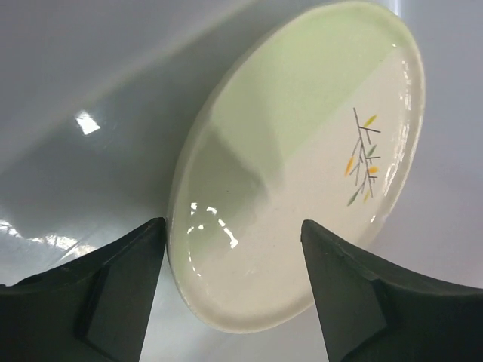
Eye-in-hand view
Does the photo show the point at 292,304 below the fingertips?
yes
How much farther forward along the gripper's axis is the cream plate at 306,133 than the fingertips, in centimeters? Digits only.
5.0
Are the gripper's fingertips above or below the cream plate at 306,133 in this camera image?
below
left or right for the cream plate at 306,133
right
